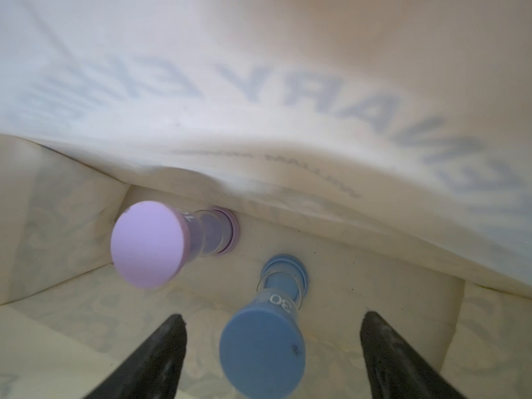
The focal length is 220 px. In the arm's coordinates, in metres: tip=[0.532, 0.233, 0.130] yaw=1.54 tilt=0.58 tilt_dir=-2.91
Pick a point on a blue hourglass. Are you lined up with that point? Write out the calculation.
Blue hourglass: pixel (263, 348)
Going straight down, the gripper lands at: (280, 309)
Gap right in the picture: about -0.008 m
Gap up in the picture: about -0.016 m
Picture right, in the arm's axes = (cos(yaw), sin(yaw)) = (cos(1.54), sin(1.54)) = (0.031, 1.000)
Picture up, in the arm's axes = (-sin(yaw), cos(yaw)) = (-1.000, 0.031)
Move = gap right * picture right + gap up * picture up = -0.008 * (0.031, 1.000) + (-0.016) * (-1.000, 0.031) = (0.016, -0.008) m
New position = tip + move = (0.532, 0.233) + (0.016, -0.008) = (0.548, 0.225) m
Distance to move = sqrt(0.016^2 + (-0.008)^2) = 0.018 m
Lined up (within 0.02 m)? 0.018 < 0.02, so yes
